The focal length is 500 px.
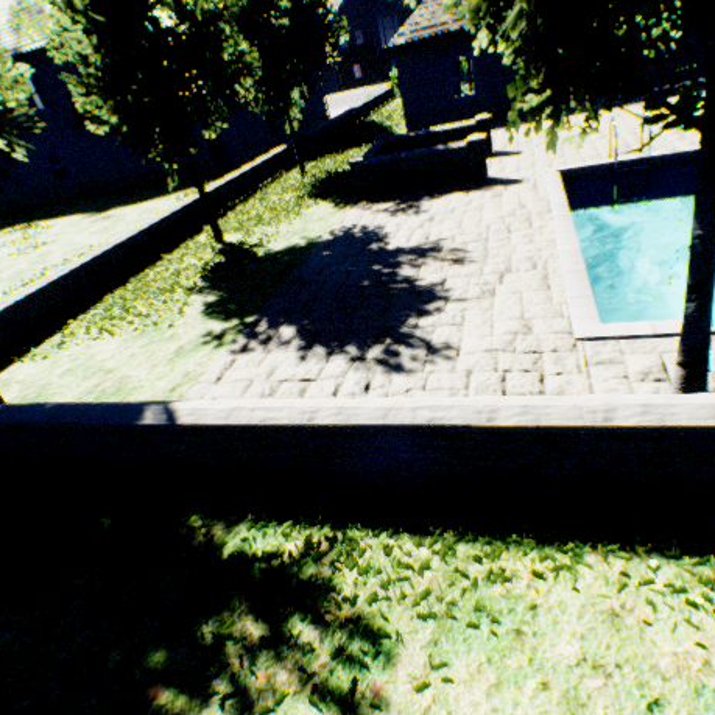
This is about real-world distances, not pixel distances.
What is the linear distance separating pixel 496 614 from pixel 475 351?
3332 millimetres

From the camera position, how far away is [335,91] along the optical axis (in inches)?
2517

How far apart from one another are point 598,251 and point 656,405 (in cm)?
1053

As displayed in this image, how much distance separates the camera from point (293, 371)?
6.72 meters

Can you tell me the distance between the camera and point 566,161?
1260 cm

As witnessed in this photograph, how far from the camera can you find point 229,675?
3.49 metres

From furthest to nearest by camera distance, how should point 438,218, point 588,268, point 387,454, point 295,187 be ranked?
point 295,187, point 588,268, point 438,218, point 387,454

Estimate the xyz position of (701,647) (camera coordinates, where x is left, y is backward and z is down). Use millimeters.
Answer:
(-2045, -2995, 1714)

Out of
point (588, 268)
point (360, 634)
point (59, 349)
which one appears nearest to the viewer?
point (360, 634)

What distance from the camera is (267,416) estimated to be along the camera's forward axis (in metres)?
4.56

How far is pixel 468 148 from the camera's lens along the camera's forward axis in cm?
1226

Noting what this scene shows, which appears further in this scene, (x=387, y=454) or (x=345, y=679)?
(x=387, y=454)

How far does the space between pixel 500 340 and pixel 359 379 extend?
72.7 inches

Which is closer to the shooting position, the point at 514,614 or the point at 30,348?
the point at 514,614

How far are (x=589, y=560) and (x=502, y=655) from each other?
95cm

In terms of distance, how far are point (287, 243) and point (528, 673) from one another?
33.5ft

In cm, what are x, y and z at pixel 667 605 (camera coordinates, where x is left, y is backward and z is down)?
(-198, -322, 158)

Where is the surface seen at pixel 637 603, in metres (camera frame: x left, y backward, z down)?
(-1.83, -3.29, 1.60)

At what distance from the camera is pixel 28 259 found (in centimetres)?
1668

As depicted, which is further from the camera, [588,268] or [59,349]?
[588,268]

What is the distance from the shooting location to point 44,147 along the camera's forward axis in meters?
26.7

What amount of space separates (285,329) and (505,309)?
3335mm

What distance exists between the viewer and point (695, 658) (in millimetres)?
2963
